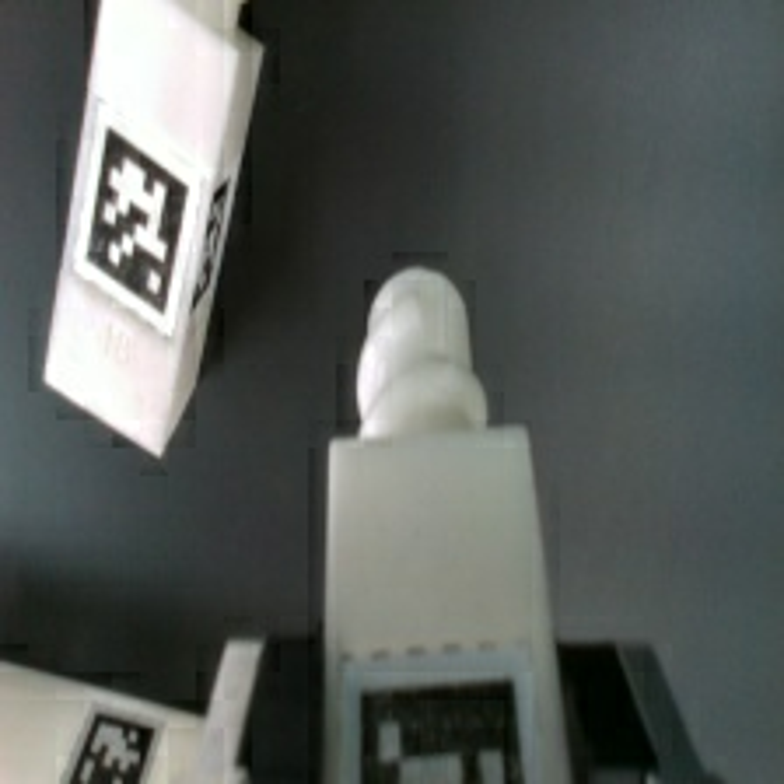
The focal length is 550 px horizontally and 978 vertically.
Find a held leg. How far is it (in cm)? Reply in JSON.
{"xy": [439, 526], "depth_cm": 7.4}
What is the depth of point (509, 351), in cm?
17.5
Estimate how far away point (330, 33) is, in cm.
15.4
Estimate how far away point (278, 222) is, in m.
0.163
